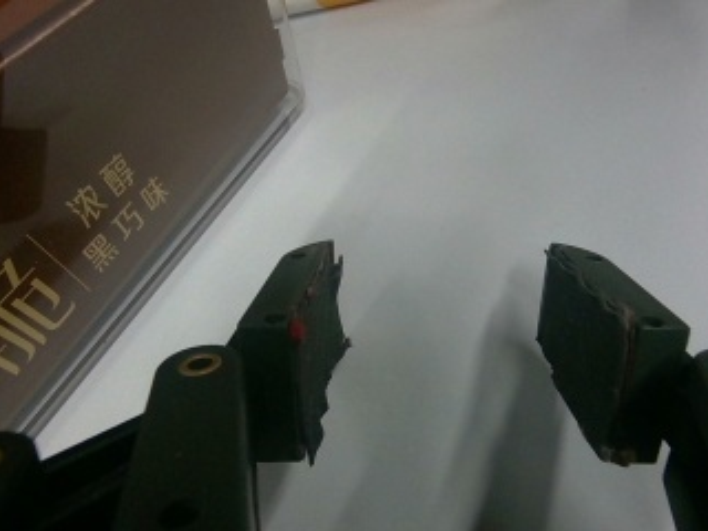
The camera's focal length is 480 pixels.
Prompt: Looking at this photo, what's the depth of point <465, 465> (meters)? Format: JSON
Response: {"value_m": 0.097}

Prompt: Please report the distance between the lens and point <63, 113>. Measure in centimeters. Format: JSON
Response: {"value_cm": 9.0}

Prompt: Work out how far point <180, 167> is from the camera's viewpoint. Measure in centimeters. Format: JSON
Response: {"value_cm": 11.7}

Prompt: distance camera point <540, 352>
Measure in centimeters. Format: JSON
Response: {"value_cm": 10.7}

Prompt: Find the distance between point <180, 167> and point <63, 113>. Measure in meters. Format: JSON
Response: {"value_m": 0.029}

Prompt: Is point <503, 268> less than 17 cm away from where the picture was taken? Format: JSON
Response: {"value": true}

